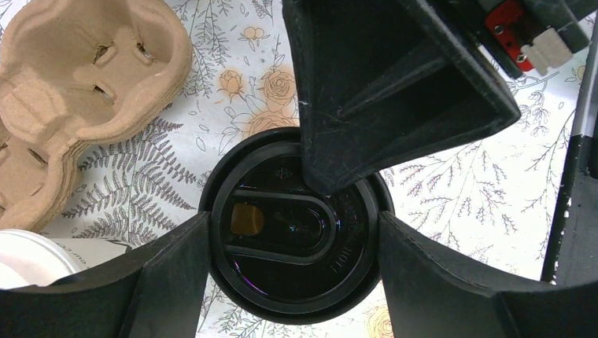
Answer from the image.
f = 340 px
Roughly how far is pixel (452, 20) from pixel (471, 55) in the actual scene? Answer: Approximately 1.0 cm.
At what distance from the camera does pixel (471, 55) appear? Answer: 7.6 cm or so.
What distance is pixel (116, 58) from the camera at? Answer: Depth: 25.9 cm.
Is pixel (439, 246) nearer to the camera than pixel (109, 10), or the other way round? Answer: Pixel (439, 246), by the look of it.
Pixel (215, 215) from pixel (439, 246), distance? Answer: approx 8.6 cm
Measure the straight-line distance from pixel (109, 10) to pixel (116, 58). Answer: About 3.4 cm.
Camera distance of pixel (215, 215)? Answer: Its depth is about 14.0 cm.
